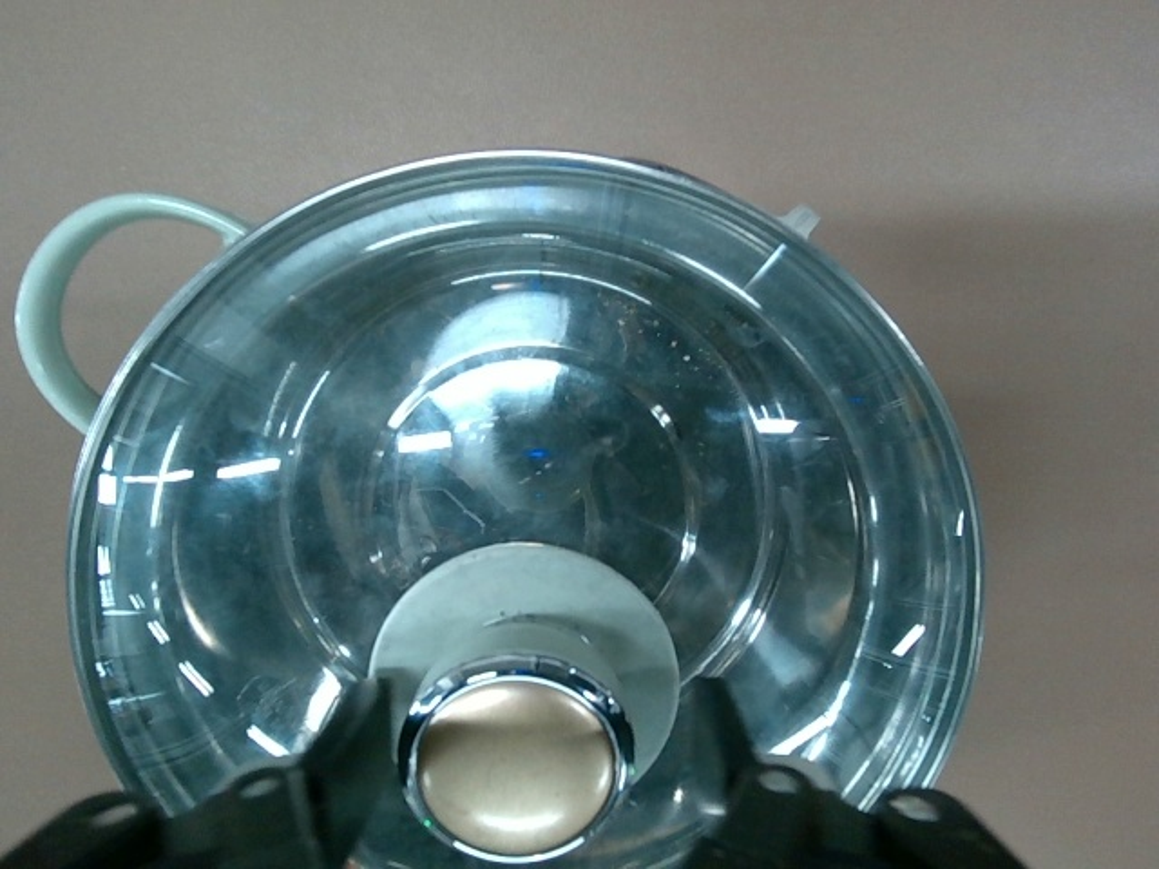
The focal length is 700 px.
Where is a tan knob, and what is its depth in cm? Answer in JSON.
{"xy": [517, 775], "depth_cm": 13.5}
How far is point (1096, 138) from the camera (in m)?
0.303
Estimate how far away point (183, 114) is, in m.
0.282
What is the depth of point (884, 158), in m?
0.300
